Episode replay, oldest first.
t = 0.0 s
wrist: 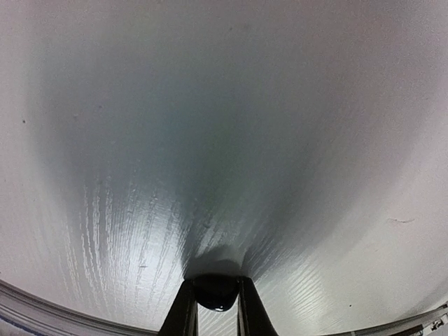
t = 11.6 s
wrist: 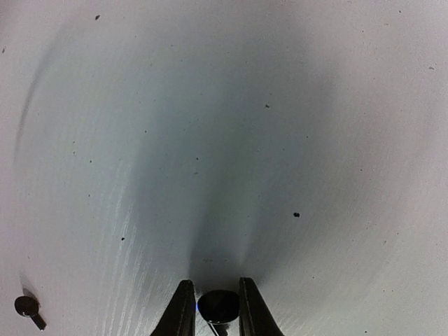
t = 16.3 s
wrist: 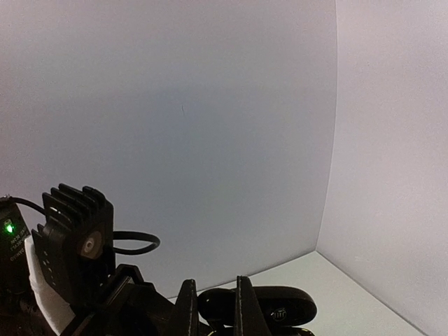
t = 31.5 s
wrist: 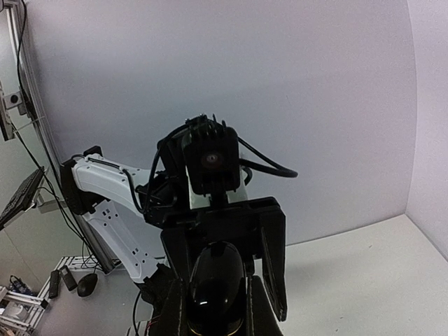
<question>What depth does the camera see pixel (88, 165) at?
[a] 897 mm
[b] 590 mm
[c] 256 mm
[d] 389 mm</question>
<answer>d</answer>
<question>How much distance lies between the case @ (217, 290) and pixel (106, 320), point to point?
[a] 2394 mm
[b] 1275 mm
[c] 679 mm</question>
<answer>c</answer>
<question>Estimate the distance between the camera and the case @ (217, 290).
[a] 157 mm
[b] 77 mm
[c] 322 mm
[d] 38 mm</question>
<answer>b</answer>
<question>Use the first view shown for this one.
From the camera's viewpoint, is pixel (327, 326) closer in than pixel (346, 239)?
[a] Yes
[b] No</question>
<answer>b</answer>
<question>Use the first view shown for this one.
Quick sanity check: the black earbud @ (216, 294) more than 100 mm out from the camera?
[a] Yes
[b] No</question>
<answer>b</answer>
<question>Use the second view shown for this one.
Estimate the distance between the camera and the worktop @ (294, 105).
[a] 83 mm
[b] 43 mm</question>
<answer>a</answer>
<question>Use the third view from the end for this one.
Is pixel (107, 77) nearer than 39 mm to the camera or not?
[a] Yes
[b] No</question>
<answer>b</answer>
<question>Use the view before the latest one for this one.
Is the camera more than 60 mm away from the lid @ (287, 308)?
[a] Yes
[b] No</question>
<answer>a</answer>
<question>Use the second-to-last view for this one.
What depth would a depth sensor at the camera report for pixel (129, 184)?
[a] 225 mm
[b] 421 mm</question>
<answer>b</answer>
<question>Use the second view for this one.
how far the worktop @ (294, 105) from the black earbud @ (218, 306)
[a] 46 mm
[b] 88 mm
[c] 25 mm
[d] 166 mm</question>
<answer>b</answer>
